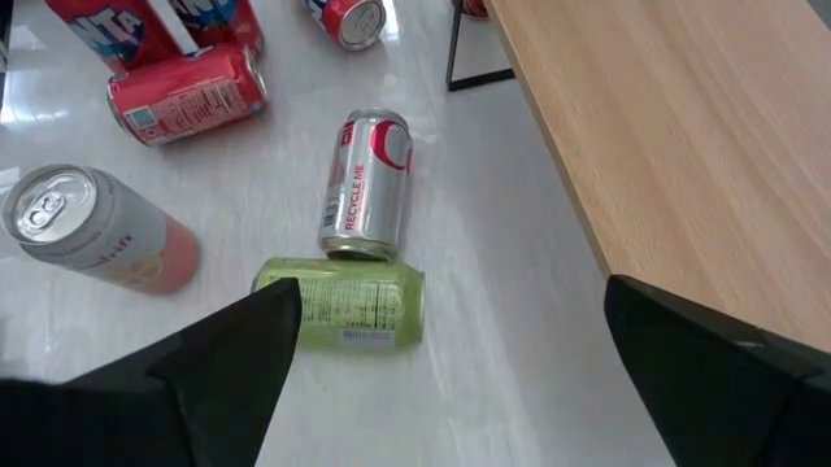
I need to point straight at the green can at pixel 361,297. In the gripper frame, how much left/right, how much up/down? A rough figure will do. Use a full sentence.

Aligning the claw with the green can at pixel 361,297 in the gripper's own frame takes 5 centimetres to the left and 9 centimetres down.

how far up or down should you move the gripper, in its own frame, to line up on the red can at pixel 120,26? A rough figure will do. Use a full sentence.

The gripper's vertical error to the red can at pixel 120,26, expressed in its own frame, is 9 centimetres up.

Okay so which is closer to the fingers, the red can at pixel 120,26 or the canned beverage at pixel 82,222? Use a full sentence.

Of the red can at pixel 120,26 and the canned beverage at pixel 82,222, the fingers are closer to the canned beverage.

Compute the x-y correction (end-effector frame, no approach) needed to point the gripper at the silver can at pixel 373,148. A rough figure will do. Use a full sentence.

The in-plane displacement between the gripper axis and the silver can at pixel 373,148 amounts to 4 centimetres to the left and 0 centimetres up.

